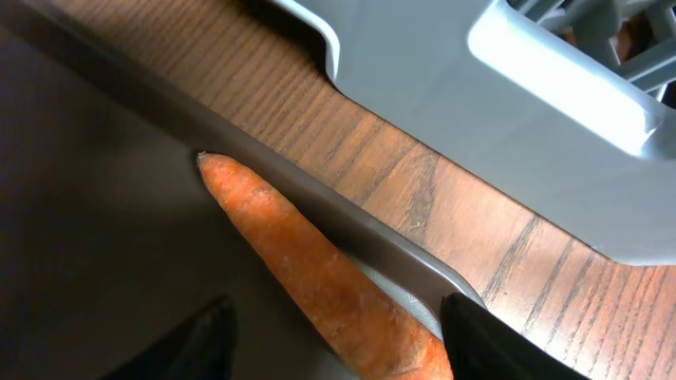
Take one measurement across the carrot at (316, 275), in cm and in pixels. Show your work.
Actual size: about 2.2 cm
Edge pixels: (294, 300), (339, 251)
Size in the image = sqrt((339 - 294)^2 + (300 - 251)^2) = 67 px
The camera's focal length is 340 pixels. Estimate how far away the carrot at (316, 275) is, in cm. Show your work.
Distance = focal length * actual size / size in the image = 340 * 2.2 / 67 = 11.2 cm
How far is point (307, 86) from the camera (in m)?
0.146
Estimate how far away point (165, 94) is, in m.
0.123
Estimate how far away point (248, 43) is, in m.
0.145
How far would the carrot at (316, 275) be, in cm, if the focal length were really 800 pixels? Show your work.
Distance = focal length * actual size / size in the image = 800 * 2.2 / 67 = 26.3 cm
